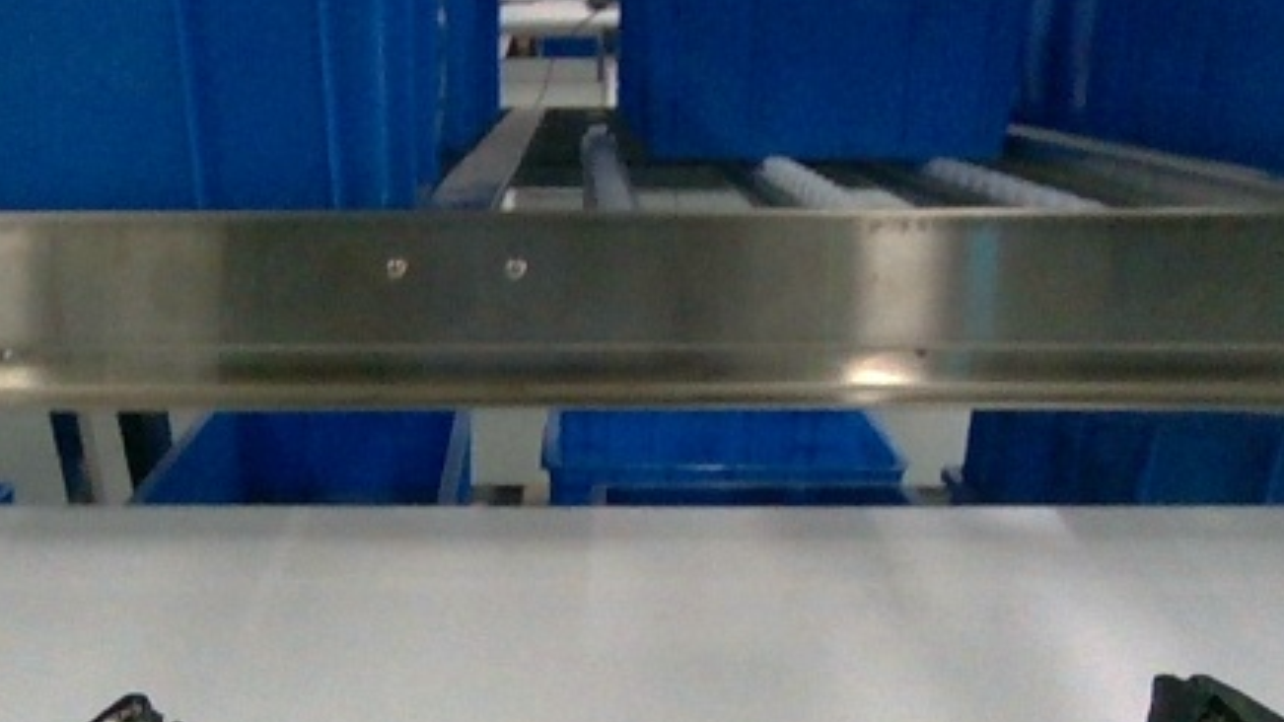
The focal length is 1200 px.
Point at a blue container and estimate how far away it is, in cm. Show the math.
Position in the image: (820, 51)
Edges: (622, 54), (1019, 54)
Size in the image = 1019 - 622 = 397 px
Physical size: about 33.1 cm
Distance from the camera = focal length * physical size / size in the image = 1200 * 33.1 / 397 = 100.1 cm
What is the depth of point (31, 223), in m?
0.55
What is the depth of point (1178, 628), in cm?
56.7
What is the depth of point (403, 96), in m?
0.58
